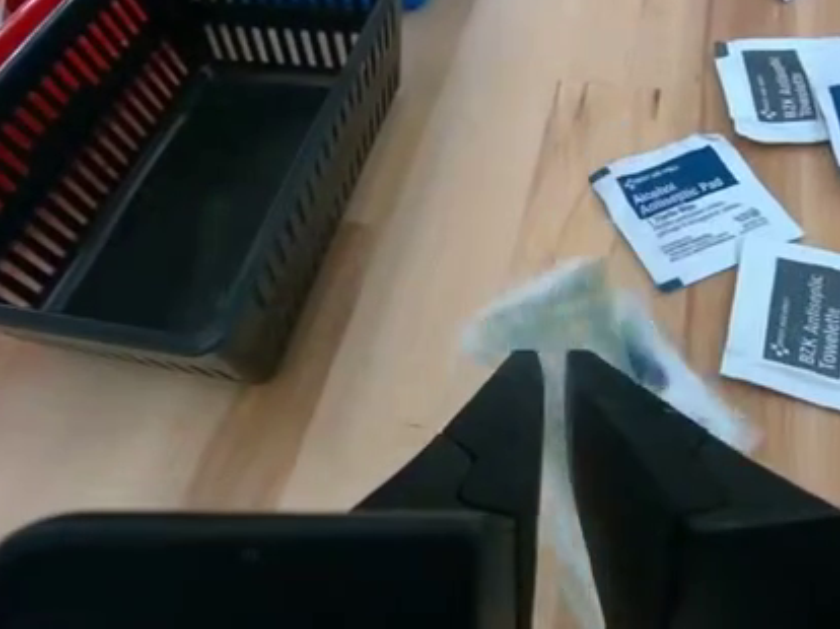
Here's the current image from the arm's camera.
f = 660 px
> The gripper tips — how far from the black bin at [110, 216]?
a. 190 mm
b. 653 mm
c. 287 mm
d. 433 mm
a
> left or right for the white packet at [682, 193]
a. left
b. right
b
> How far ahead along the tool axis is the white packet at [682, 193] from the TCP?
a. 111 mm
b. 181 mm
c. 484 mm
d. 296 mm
a
